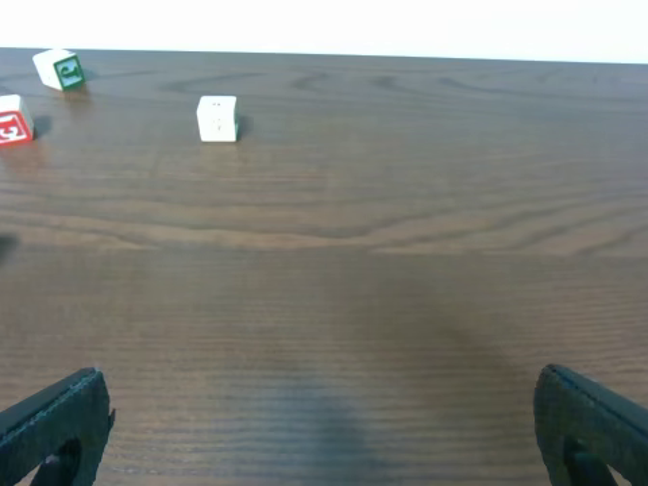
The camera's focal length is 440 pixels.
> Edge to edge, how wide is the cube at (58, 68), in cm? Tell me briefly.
I'd put it at 4.1 cm.
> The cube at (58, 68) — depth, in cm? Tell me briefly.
I'd say 44.4 cm.
